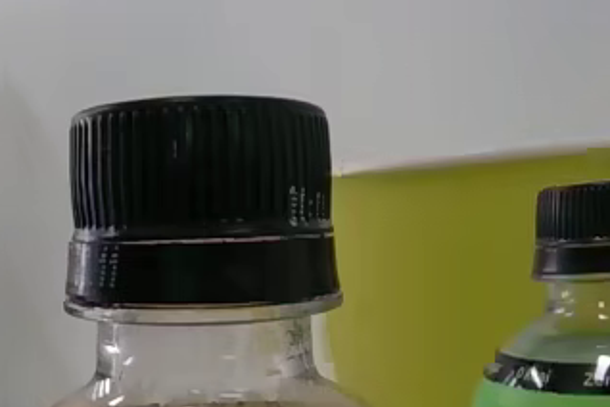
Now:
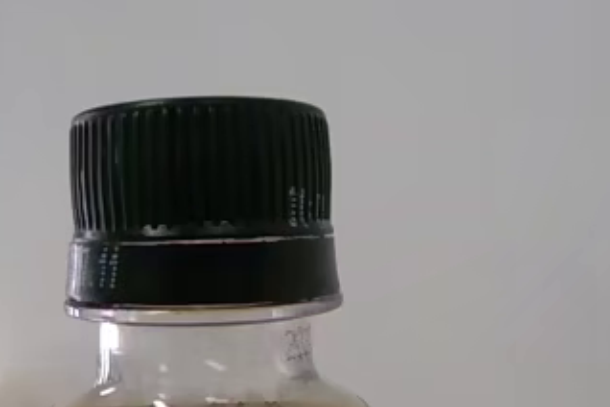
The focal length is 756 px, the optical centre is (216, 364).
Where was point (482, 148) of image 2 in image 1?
out of view
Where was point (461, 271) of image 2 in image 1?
out of view
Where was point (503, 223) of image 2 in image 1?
out of view
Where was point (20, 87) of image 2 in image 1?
out of view
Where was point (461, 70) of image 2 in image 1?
out of view
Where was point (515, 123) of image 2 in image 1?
out of view
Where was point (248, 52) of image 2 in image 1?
out of view
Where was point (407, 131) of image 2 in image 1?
out of view
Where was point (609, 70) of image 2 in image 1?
out of view
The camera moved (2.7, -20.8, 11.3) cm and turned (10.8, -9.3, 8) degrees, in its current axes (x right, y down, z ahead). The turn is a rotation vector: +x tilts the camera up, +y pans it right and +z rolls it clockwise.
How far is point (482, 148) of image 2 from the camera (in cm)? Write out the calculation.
Same point in image 1: out of view, so can't triangulate
Depth by eye ~ 40.8 cm
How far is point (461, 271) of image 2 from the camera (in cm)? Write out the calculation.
Same point in image 1: out of view, so can't triangulate
Depth by eye ~ 42.8 cm
